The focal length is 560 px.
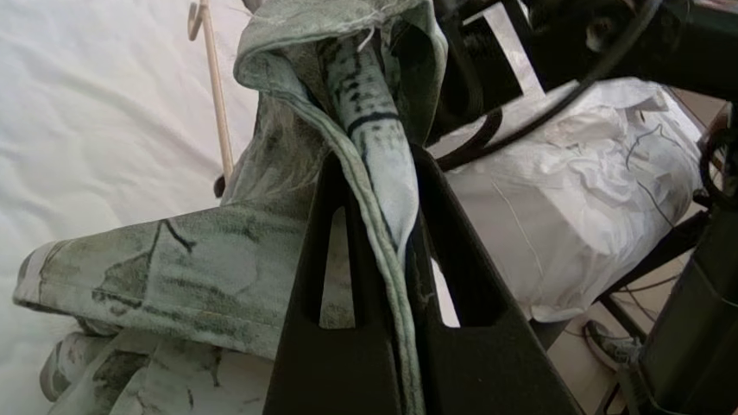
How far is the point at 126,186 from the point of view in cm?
55.0

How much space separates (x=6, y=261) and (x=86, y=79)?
228 mm

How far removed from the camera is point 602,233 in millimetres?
1106

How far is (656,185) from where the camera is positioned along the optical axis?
4.189 feet

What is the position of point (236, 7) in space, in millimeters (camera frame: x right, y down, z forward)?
(-200, -301, 820)

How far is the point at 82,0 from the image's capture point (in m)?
0.642

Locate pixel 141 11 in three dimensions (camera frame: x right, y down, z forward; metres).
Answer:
(-0.293, -0.251, 0.689)

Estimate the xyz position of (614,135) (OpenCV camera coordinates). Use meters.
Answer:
(0.524, -0.157, 1.244)

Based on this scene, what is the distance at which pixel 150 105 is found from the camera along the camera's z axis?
614 millimetres

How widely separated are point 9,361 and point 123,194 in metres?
0.189

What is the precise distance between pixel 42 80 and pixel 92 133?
0.256 ft

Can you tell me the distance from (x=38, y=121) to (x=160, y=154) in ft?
0.403

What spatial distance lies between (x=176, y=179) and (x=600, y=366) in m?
1.553

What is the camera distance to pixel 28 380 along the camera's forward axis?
414 millimetres

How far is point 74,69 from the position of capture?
1.914ft

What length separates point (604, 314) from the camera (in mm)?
1891

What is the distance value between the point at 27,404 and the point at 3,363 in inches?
1.45

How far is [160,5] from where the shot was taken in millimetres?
713
